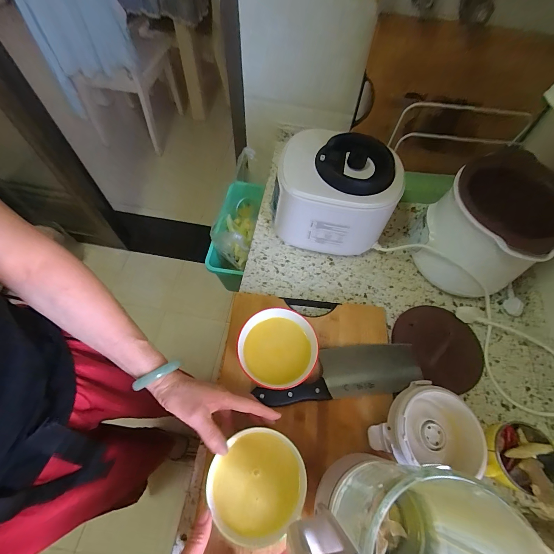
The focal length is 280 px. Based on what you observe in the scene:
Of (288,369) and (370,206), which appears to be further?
(370,206)

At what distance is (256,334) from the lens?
45.5 centimetres

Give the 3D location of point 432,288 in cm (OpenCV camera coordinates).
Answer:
(33.2, 2.5, 59.4)

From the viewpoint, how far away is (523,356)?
53.0 centimetres

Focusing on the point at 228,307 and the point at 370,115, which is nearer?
the point at 370,115

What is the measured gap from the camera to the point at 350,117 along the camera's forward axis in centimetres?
72.0

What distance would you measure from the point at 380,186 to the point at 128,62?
1.512 metres

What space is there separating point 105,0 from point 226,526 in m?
1.734

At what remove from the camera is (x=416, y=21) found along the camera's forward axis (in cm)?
51.4

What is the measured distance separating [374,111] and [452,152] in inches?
8.17

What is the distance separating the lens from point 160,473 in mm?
1033

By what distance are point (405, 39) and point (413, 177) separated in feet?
0.949

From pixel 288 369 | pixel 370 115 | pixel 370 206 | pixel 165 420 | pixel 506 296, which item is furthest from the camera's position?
pixel 165 420

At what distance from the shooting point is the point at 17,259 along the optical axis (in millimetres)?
293

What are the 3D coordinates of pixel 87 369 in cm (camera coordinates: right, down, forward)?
(-28.3, 13.9, 42.2)

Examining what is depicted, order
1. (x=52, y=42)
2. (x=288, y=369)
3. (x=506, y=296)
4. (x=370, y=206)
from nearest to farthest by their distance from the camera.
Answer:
(x=288, y=369) < (x=370, y=206) < (x=506, y=296) < (x=52, y=42)

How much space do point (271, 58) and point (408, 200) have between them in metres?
0.580

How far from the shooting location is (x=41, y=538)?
41.1 centimetres

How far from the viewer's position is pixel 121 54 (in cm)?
135.5

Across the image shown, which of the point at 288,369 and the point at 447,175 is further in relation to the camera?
the point at 447,175

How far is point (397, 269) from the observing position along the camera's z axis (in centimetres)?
61.5

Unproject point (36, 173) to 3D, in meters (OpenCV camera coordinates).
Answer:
(-0.914, -0.388, 1.110)

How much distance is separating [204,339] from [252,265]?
0.838 metres
